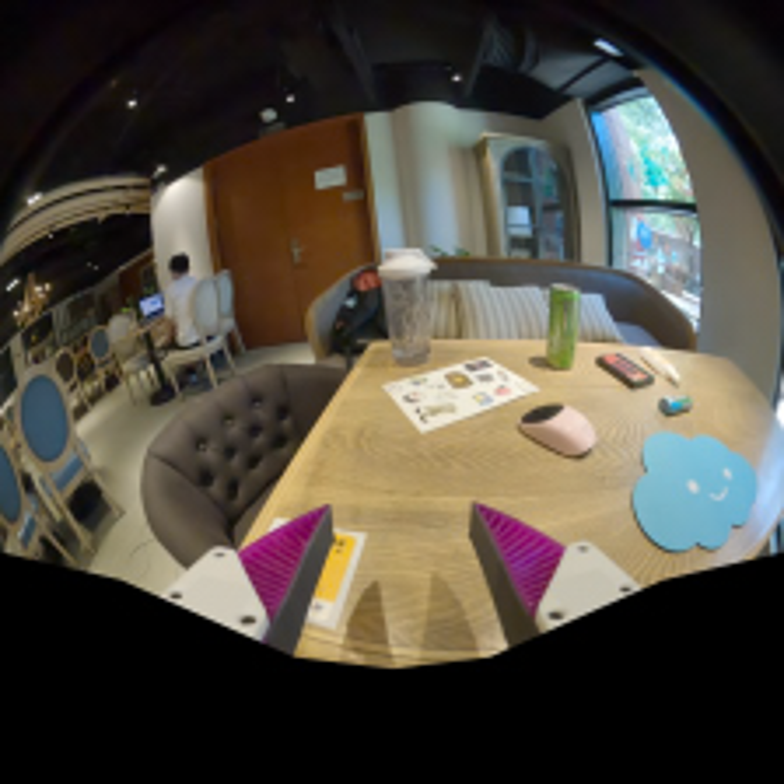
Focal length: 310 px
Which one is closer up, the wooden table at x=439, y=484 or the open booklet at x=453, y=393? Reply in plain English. Out of the wooden table at x=439, y=484 and the open booklet at x=453, y=393, closest to the camera is the wooden table.
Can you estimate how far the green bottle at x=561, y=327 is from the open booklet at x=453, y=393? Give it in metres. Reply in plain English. The segment joining the open booklet at x=453, y=393 and the green bottle at x=561, y=327 has a length of 0.233 metres.
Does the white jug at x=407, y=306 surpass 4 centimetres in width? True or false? true
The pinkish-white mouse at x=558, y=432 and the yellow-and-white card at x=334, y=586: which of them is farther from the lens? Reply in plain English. Measured from the camera, the farther of the pinkish-white mouse at x=558, y=432 and the yellow-and-white card at x=334, y=586 is the pinkish-white mouse.
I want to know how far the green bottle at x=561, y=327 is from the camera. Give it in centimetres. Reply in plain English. Measured from the camera, the green bottle at x=561, y=327 is 47.1 centimetres away.
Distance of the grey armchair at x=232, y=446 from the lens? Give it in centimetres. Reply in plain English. The distance from the camera to the grey armchair at x=232, y=446 is 64.2 centimetres.
